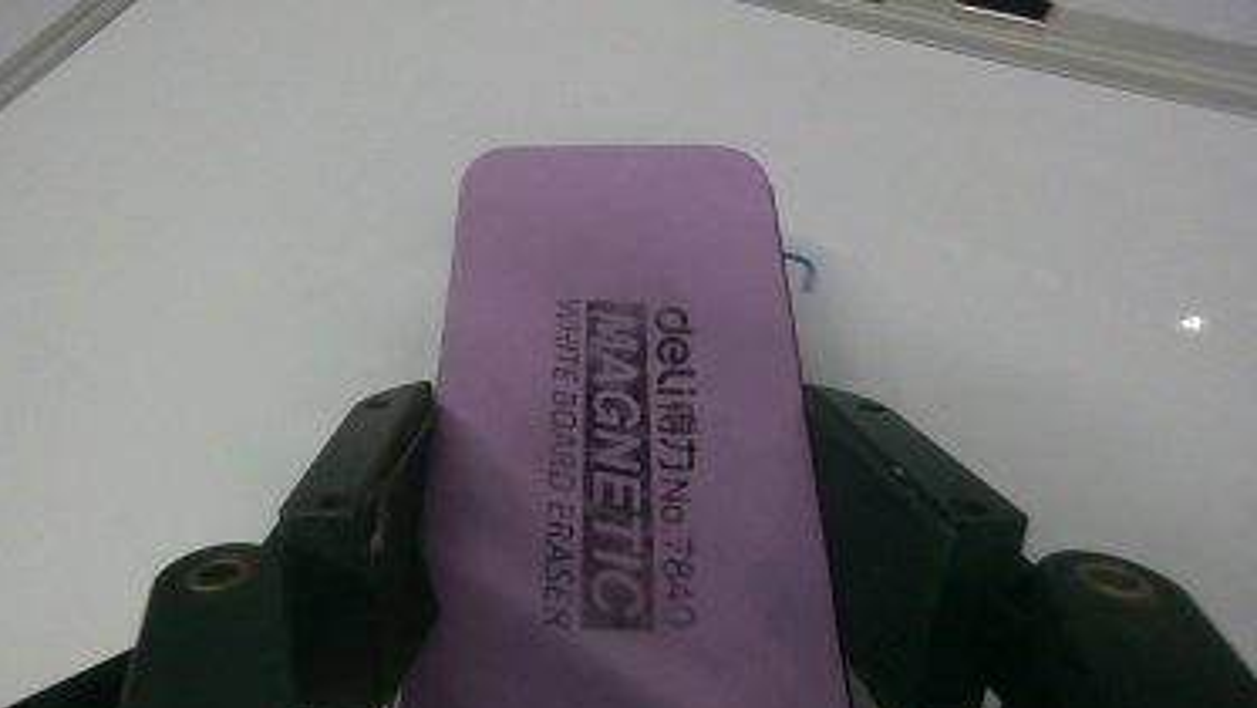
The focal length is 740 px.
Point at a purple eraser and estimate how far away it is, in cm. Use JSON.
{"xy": [625, 682], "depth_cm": 7.4}
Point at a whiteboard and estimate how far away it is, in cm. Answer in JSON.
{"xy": [129, 298], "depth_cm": 17.2}
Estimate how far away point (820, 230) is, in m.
0.144
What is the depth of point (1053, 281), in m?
0.129
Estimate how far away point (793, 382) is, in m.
0.088
